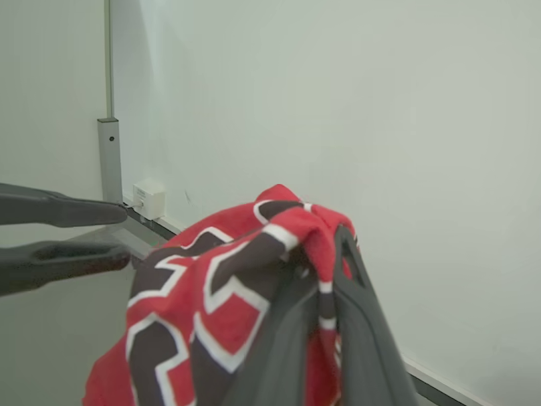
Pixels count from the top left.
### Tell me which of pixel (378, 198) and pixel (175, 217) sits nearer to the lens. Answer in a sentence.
That would be pixel (378, 198).

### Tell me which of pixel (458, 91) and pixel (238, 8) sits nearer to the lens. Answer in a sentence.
That would be pixel (458, 91).

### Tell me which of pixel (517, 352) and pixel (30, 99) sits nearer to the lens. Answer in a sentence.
That would be pixel (517, 352).

